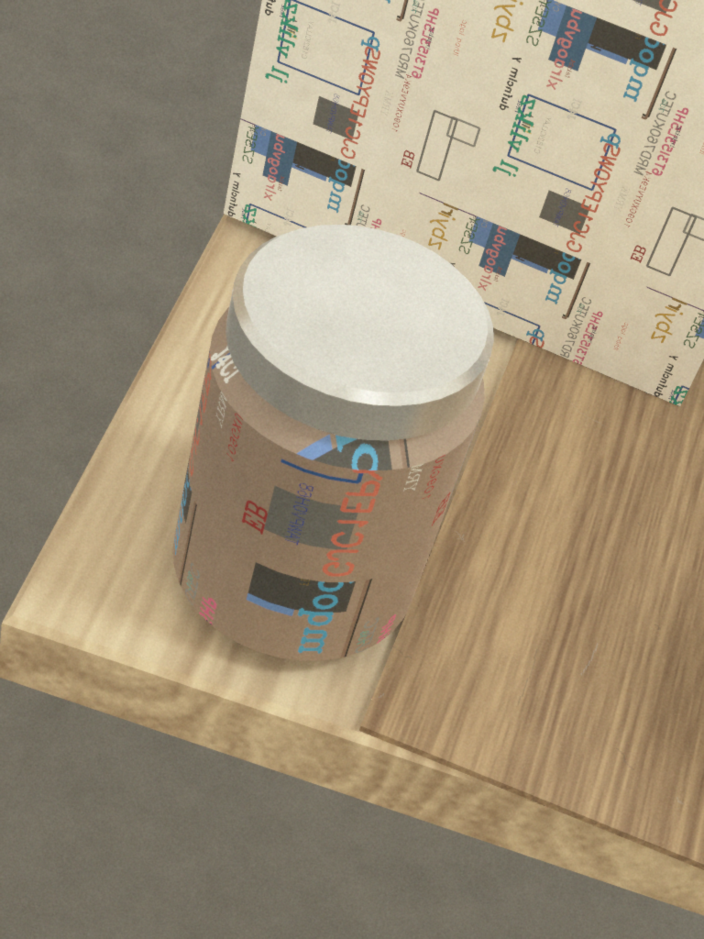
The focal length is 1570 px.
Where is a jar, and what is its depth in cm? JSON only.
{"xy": [328, 439], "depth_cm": 35.1}
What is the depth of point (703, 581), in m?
0.461
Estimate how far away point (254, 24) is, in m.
2.264
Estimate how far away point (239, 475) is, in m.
0.367
